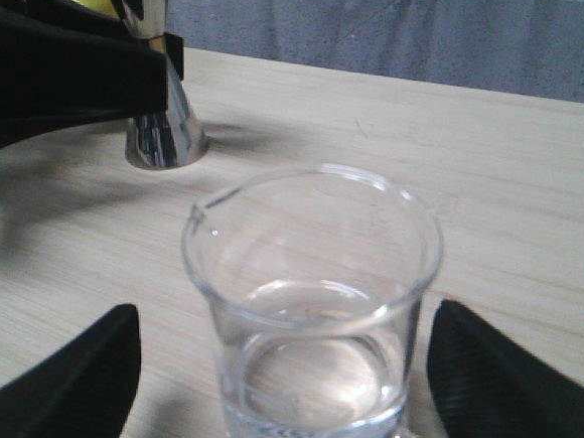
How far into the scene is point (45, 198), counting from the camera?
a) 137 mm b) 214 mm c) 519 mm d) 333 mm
b
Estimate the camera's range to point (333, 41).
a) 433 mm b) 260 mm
a
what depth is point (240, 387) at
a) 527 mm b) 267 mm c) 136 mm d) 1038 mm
c
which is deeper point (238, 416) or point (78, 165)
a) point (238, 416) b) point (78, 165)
b
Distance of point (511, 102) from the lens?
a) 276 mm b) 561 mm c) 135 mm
a
